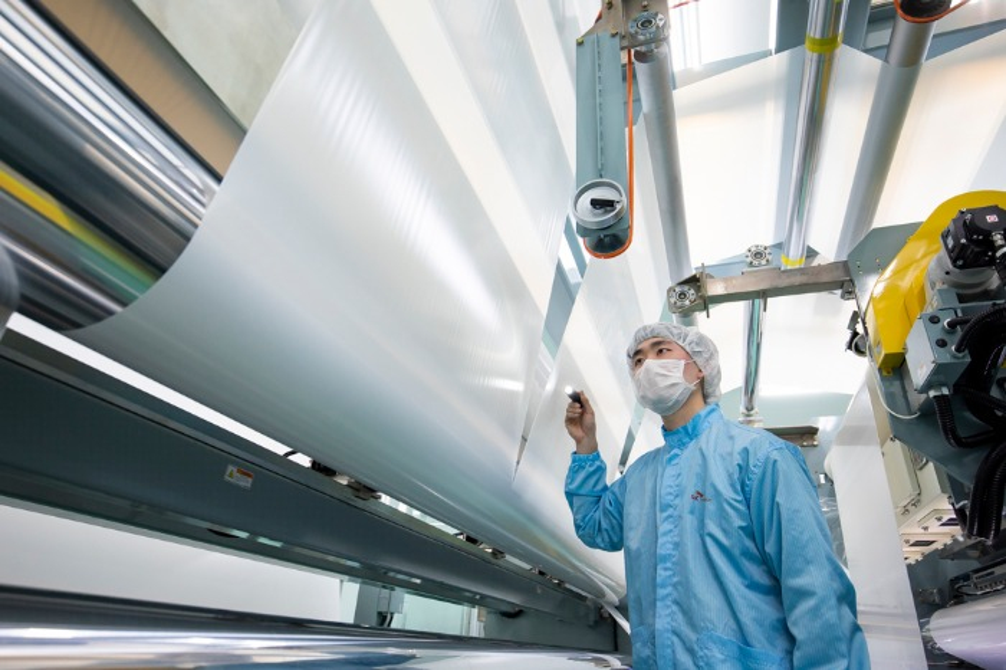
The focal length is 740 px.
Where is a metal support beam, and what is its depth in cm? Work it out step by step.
Location: (758, 286)
Edge pixels: (667, 296), (850, 276)
Span in the image = sqrt((850 - 667)^2 + (296 - 276)^2) = 184 px
Physical span: about 59.8 cm
Depth = focal length * physical span / span in the image = 740 * 59.8 / 184 = 240.5 cm
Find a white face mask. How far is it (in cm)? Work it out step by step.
Location: (663, 386)
Edge pixels: (643, 361), (680, 407)
Span in the image = sqrt((680 - 643)^2 + (407 - 361)^2) = 59 px
Physical span: about 14.7 cm
Depth = focal length * physical span / span in the image = 740 * 14.7 / 59 = 184.4 cm
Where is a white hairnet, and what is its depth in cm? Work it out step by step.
Location: (687, 344)
Edge pixels: (640, 327), (722, 374)
Span in the image = sqrt((722 - 640)^2 + (374 - 327)^2) = 95 px
Physical span: about 24.5 cm
Depth = focal length * physical span / span in the image = 740 * 24.5 / 95 = 190.8 cm
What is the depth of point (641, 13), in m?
1.608
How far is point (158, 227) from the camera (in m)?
0.794
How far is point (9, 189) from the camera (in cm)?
73.3
